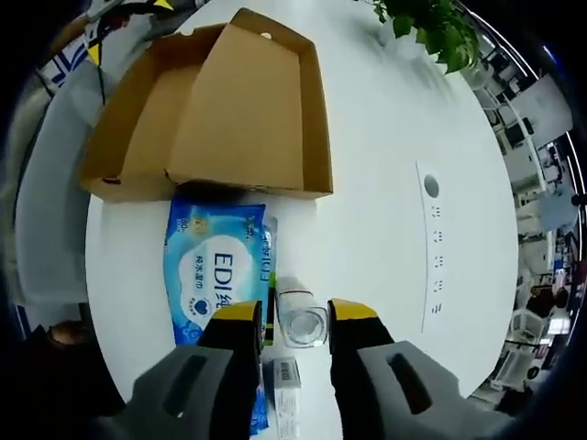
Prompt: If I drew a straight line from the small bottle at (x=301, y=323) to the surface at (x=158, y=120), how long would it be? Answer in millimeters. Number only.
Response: 337

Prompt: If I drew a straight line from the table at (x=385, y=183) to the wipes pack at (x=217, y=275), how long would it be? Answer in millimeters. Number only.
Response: 249

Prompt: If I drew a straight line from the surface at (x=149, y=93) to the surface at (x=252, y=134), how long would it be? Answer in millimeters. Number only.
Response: 273

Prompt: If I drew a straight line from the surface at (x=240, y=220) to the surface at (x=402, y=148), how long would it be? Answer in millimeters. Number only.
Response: 279

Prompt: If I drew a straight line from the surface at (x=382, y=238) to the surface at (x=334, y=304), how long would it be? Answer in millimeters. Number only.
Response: 178

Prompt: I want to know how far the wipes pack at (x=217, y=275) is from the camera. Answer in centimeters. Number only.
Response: 17.1

